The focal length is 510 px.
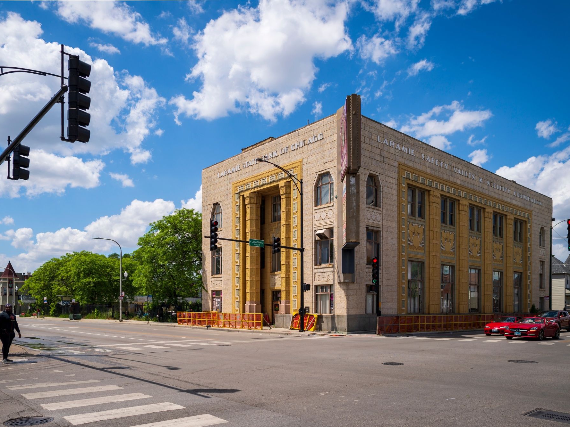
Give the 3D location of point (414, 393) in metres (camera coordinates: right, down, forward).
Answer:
(2.75, 3.83, 10.82)

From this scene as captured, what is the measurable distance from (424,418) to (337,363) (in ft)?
25.3

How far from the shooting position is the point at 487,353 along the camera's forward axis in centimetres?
2001

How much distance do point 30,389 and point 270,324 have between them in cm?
3151

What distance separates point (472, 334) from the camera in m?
33.3

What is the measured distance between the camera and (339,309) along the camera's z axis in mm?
34255

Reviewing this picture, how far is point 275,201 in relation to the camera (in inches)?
1749

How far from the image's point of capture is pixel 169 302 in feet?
179

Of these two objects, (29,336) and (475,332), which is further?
(475,332)

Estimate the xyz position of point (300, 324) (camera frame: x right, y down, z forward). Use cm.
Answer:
(104, 772, 3497)

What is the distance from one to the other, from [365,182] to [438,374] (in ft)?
75.5

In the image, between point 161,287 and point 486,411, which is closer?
point 486,411

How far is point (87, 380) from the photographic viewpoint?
12.1 m

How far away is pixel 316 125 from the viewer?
37.7 metres

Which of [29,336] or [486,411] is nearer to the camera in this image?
[486,411]

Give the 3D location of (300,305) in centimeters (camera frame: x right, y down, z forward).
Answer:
(109, 668, 3682)

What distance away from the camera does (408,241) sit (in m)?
40.2

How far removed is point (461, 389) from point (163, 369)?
25.9ft

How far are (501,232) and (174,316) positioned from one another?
119 feet

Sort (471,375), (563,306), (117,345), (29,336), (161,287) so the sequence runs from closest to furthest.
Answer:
1. (471,375)
2. (117,345)
3. (29,336)
4. (161,287)
5. (563,306)

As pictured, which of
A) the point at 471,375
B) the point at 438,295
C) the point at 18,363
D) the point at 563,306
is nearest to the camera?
the point at 471,375

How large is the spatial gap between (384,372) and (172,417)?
747cm

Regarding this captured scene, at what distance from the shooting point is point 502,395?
10761 mm
